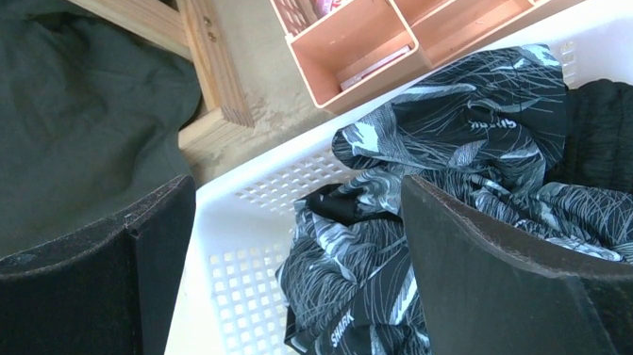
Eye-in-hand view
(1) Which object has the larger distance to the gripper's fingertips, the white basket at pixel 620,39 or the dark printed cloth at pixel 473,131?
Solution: the white basket
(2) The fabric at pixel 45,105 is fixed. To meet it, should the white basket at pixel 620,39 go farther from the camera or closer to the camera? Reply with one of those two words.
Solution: farther
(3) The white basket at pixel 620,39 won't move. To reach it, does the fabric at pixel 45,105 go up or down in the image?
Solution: up
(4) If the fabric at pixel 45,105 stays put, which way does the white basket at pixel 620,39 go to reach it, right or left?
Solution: left
